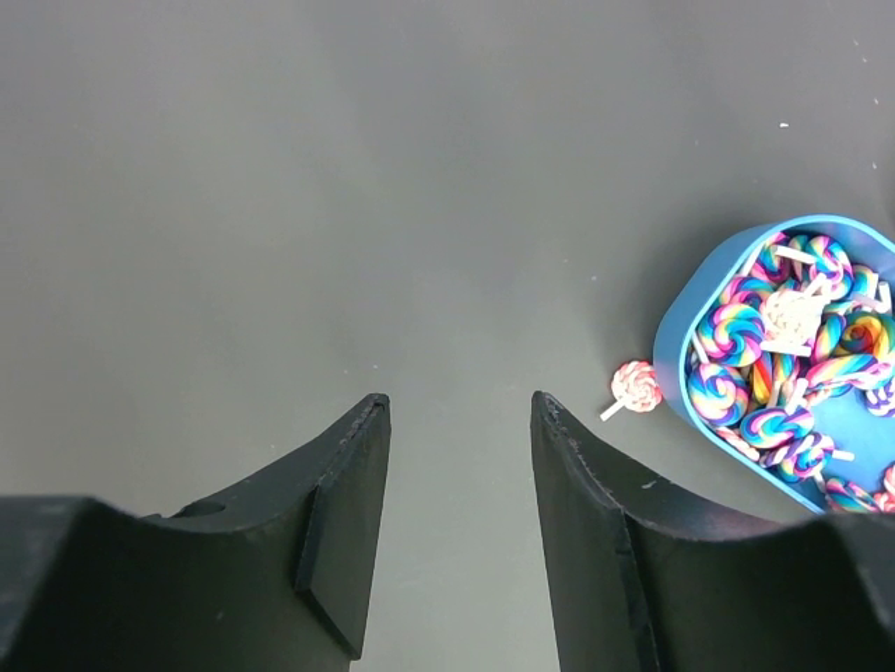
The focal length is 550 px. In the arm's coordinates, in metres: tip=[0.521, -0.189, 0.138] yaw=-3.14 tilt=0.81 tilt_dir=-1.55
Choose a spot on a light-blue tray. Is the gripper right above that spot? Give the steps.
Light-blue tray: pixel (859, 433)
Going straight down, the gripper lands at: (466, 362)
Gap right in the image ~ 0.188 m
Gap up in the image ~ -0.035 m
Image right, in the arm's axes = (cos(yaw), sin(yaw)) = (cos(-3.14), sin(-3.14)) = (-1.000, -0.002)
Image up, in the arm's axes = (-sin(yaw), cos(yaw)) = (0.002, -1.000)
Move = gap right * image right + gap up * image up = 0.188 * (-1.000, -0.002) + (-0.035) * (0.002, -1.000) = (-0.188, 0.035) m
New position = tip + move = (0.521, -0.189) + (-0.188, 0.035) = (0.333, -0.154) m
Distance to move = sqrt((-0.188)**2 + 0.035**2) = 0.191 m
Lined up (within 0.02 m)? 0.191 >= 0.02, so no
